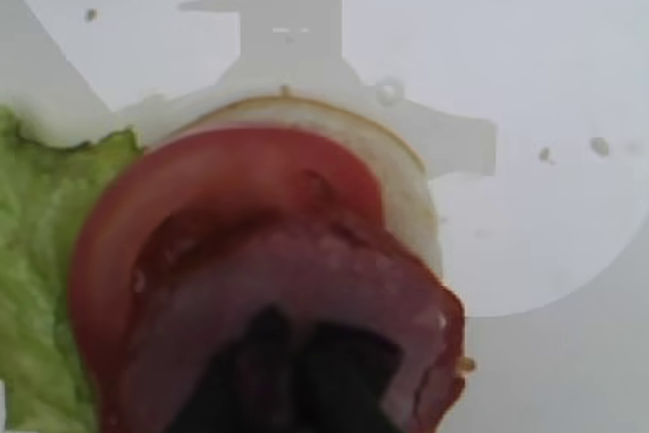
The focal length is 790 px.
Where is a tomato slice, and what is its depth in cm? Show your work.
Pixel: (220, 178)
Endpoints: (70, 304), (338, 145)
Size in pixels = √((338 - 70)² + (304 - 145)²) = 312 px
Real size ≈ 5.8 cm
Depth = focal length · real size / size in pixels = 790 · 5.8 / 312 = 14.7 cm
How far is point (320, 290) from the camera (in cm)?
13.7
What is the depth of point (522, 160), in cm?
17.0
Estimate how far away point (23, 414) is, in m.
0.162
